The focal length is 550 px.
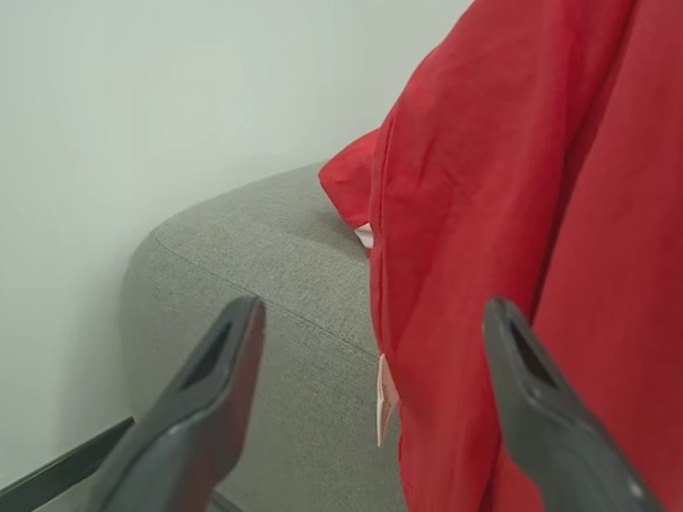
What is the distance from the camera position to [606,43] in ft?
0.555

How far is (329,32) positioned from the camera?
2.385 ft

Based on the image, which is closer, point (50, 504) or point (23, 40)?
point (23, 40)

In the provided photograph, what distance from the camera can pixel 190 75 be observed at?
60.9 centimetres

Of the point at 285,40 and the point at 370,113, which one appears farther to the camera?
the point at 370,113

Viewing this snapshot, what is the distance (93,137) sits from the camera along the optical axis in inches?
21.75

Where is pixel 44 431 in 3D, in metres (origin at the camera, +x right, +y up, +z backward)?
(-0.336, -0.199, -0.622)

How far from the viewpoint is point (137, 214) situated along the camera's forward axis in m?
0.619

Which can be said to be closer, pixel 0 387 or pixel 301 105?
pixel 0 387

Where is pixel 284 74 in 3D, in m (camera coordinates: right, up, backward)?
(-0.069, 0.226, -0.705)

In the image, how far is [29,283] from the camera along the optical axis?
554 millimetres

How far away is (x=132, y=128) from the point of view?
582 millimetres

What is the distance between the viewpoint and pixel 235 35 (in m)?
0.631

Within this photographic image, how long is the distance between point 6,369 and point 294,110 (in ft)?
1.480

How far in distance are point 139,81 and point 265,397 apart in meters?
0.343

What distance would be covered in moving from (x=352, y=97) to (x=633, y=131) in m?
0.690

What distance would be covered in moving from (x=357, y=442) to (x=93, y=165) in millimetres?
382

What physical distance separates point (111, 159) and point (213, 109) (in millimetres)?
132

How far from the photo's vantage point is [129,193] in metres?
0.603

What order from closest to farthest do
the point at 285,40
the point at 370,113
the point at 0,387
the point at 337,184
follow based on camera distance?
the point at 337,184 → the point at 0,387 → the point at 285,40 → the point at 370,113

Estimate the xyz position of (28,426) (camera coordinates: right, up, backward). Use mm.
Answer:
(-344, -188, -604)

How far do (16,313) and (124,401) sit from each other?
0.199 m

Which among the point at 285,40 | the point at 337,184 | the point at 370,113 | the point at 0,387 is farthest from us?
the point at 370,113
